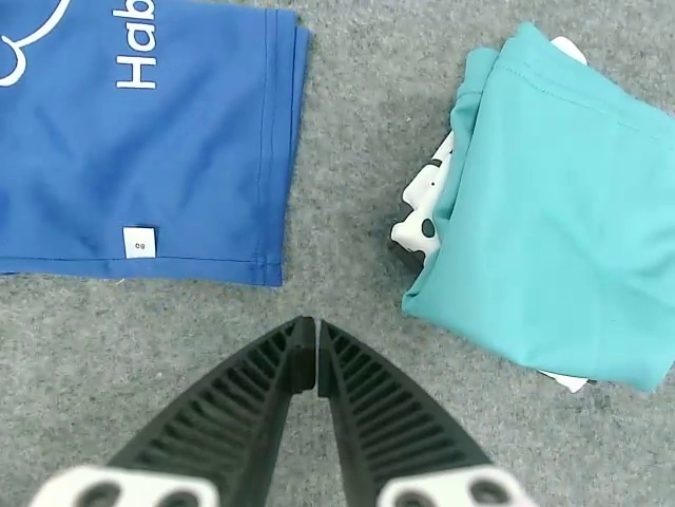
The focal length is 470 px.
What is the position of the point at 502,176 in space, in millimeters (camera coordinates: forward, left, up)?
(246, -80, 40)

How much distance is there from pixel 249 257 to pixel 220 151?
58 millimetres

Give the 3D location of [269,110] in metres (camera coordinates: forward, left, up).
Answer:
(0.263, 0.043, 0.079)

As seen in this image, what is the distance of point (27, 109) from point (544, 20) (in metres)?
0.32

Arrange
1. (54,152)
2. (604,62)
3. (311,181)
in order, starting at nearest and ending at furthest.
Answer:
(54,152) < (311,181) < (604,62)

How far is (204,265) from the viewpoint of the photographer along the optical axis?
0.25m

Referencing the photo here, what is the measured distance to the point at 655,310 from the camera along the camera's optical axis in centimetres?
25.7

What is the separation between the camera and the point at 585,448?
311 millimetres

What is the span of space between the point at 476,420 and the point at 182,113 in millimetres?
245

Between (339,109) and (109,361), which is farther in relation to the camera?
(339,109)

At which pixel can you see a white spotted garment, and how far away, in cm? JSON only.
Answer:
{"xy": [426, 206], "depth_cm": 25.4}

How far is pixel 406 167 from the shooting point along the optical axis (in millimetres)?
292

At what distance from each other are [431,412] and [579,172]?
20.5 cm

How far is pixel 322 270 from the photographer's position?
0.27m

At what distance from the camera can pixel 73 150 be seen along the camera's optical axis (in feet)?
0.78

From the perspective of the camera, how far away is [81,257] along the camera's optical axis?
0.777 ft

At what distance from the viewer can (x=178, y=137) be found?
0.817 feet

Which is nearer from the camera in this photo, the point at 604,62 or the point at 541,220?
the point at 541,220

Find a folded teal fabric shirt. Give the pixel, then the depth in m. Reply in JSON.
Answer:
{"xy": [560, 210], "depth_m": 0.252}
